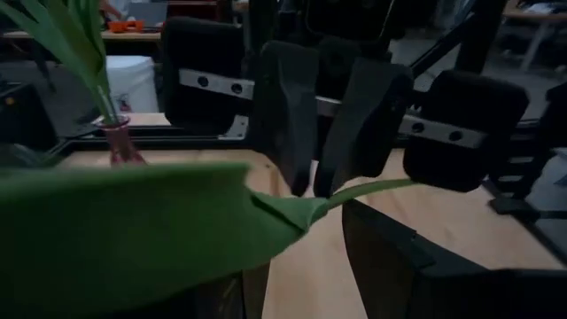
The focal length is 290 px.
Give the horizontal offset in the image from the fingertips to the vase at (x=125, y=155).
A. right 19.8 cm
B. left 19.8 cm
B.
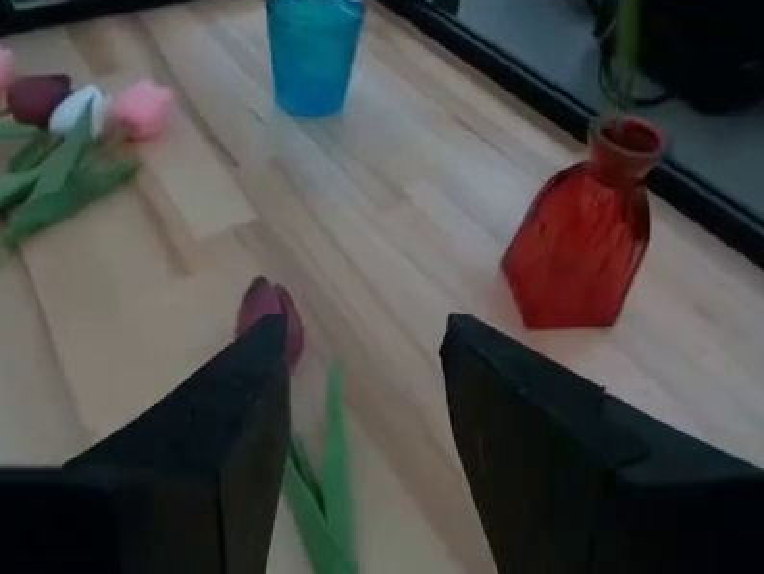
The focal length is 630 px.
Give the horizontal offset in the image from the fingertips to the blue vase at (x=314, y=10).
Left 1.1 cm
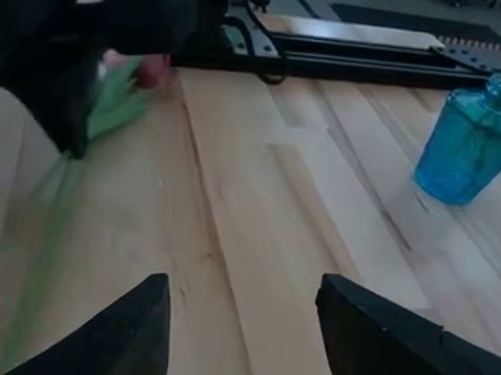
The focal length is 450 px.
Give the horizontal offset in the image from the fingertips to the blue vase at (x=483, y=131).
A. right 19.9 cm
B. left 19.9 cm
A.
